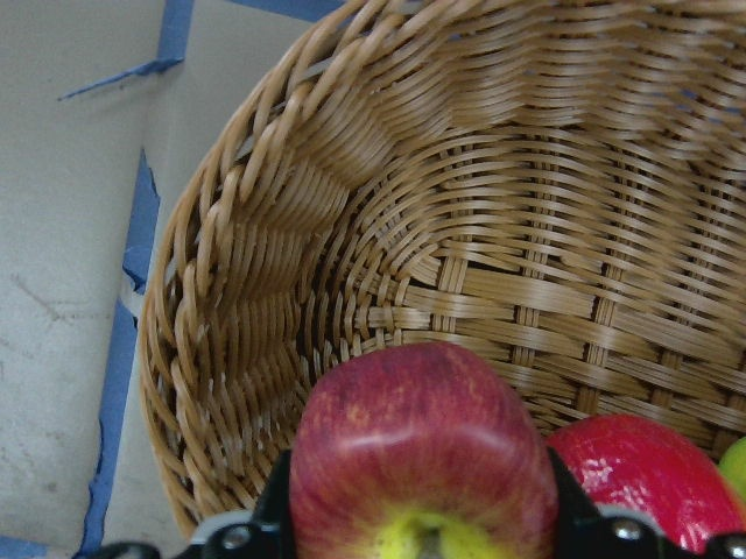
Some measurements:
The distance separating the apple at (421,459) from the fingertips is 4.7 centimeters.
